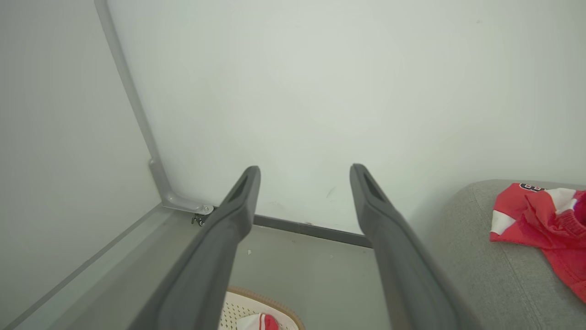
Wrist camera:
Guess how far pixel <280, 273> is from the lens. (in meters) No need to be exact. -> Roughly 0.66 m.
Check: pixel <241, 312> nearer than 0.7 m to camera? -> yes
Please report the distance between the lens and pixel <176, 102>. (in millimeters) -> Roughly 660 mm from the viewpoint.
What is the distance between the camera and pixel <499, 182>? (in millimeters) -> It's roughly 417 mm from the lens.
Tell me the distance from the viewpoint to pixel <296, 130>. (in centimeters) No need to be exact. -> About 59 cm.
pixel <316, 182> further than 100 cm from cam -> no
